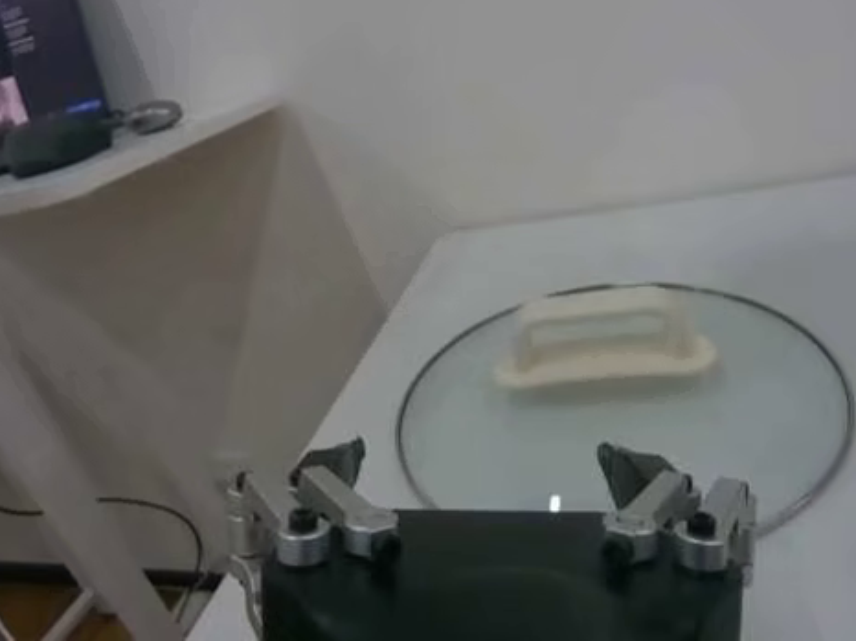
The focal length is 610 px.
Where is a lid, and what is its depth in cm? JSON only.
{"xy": [750, 421], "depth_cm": 34.9}
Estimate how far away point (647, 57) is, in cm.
61.8
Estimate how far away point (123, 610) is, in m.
1.102
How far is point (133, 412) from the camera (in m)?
1.055
